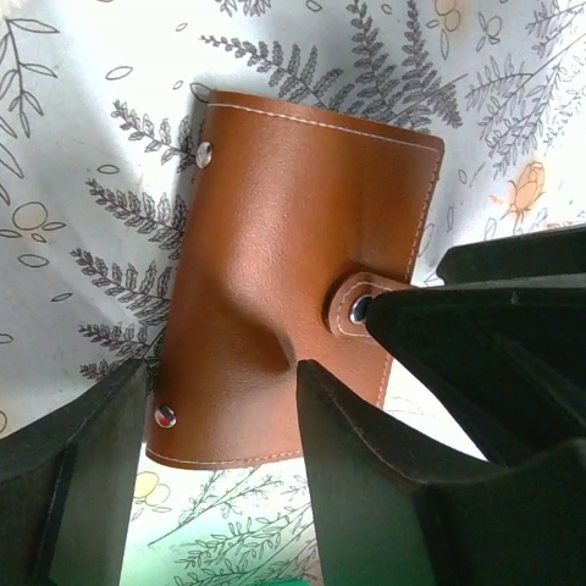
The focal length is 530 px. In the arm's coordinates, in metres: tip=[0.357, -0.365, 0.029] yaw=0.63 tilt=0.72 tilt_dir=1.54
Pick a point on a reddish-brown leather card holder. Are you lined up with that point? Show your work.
Reddish-brown leather card holder: pixel (316, 177)
Spot straight below the gripper: (223, 364)
Offset right in the image ~ 0.026 m
Offset up in the image ~ 0.051 m
Image right, in the arm's axes = (cos(yaw), sin(yaw)) = (cos(0.63), sin(0.63)) = (0.808, 0.589)
Image up, in the arm's axes = (-sin(yaw), cos(yaw)) = (-0.589, 0.808)
Move = offset right * image right + offset up * image up = 0.026 * (0.808, 0.589) + 0.051 * (-0.589, 0.808) = (-0.009, 0.057) m
New position = tip + move = (0.357, -0.365) + (-0.009, 0.057) = (0.348, -0.308) m
Distance to move = sqrt((-0.009)**2 + 0.057**2) = 0.058 m
Lined up (within 0.02 m)? 0.058 >= 0.02, so no
